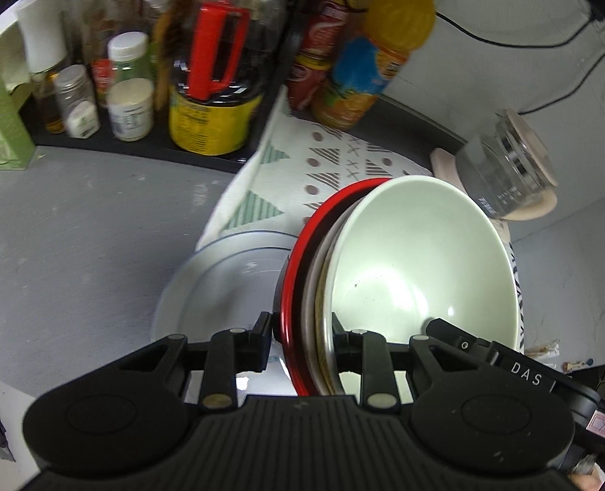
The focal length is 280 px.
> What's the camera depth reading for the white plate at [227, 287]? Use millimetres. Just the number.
259
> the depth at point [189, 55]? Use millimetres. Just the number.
184
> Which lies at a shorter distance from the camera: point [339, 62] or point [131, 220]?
point [131, 220]
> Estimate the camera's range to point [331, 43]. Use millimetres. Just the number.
283
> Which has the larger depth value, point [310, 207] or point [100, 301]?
point [310, 207]
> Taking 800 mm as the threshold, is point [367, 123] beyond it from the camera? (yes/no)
no
